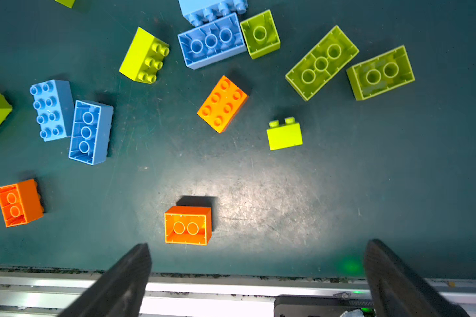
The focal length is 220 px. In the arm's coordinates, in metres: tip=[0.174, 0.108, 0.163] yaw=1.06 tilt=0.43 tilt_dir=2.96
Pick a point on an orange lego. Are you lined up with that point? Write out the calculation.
Orange lego: pixel (227, 98)
Where the gripper would land: (266, 169)
Error right in the picture ≈ -0.040 m
Error up in the picture ≈ 0.073 m
Picture right, in the arm's axes = (cos(yaw), sin(yaw)) = (cos(1.06), sin(1.06)) = (0.489, 0.872)
Picture up, in the arm's axes = (-sin(yaw), cos(yaw)) = (-0.872, 0.489)
Move = error right * picture right + error up * picture up = -0.040 * (0.489, 0.872) + 0.073 * (-0.872, 0.489) = (-0.083, 0.001) m
Target = tip + move = (0.174, 0.108) + (-0.083, 0.001) = (0.091, 0.109) m
Length of the move = sqrt((-0.083)^2 + 0.001^2) = 0.083 m
Lined up (within 0.02 m)? 0.083 >= 0.02, so no
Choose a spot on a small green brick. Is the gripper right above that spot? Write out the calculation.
Small green brick: pixel (259, 31)
Where the gripper would land: (266, 169)
Error right in the picture ≈ -0.006 m
Error up in the picture ≈ 0.134 m
Picture right, in the arm's axes = (cos(yaw), sin(yaw)) = (cos(1.06), sin(1.06)) = (0.489, 0.872)
Picture up, in the arm's axes = (-sin(yaw), cos(yaw)) = (-0.872, 0.489)
Move = error right * picture right + error up * picture up = -0.006 * (0.489, 0.872) + 0.134 * (-0.872, 0.489) = (-0.120, 0.060) m
Target = tip + move = (0.174, 0.108) + (-0.120, 0.060) = (0.054, 0.168) m
Length of the move = sqrt((-0.120)^2 + 0.060^2) = 0.134 m
Lined up (within 0.02 m)? 0.134 >= 0.02, so no
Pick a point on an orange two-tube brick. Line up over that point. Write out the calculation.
Orange two-tube brick: pixel (19, 199)
Where the gripper would land: (266, 169)
Error right in the picture ≈ -0.302 m
Error up in the picture ≈ -0.040 m
Picture right, in the arm's axes = (cos(yaw), sin(yaw)) = (cos(1.06), sin(1.06)) = (0.489, 0.872)
Picture up, in the arm's axes = (-sin(yaw), cos(yaw)) = (-0.872, 0.489)
Move = error right * picture right + error up * picture up = -0.302 * (0.489, 0.872) + (-0.040) * (-0.872, 0.489) = (-0.113, -0.283) m
Target = tip + move = (0.174, 0.108) + (-0.113, -0.283) = (0.061, -0.175) m
Length of the move = sqrt((-0.113)^2 + (-0.283)^2) = 0.305 m
Lined up before moving (within 0.02 m)? 0.305 >= 0.02, so no
